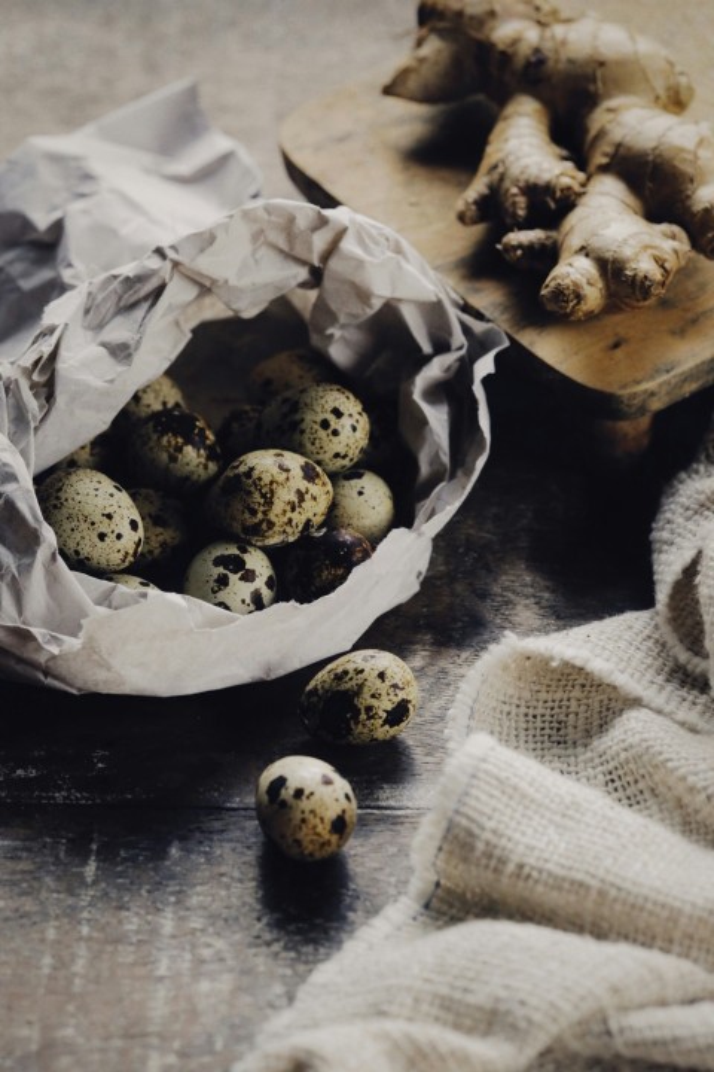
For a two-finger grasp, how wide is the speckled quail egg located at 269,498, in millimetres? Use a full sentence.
The width across the speckled quail egg located at 269,498 works out to 25 mm.
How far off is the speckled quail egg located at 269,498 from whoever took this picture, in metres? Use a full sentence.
Seen from the camera, the speckled quail egg located at 269,498 lies at a depth of 0.512 m.
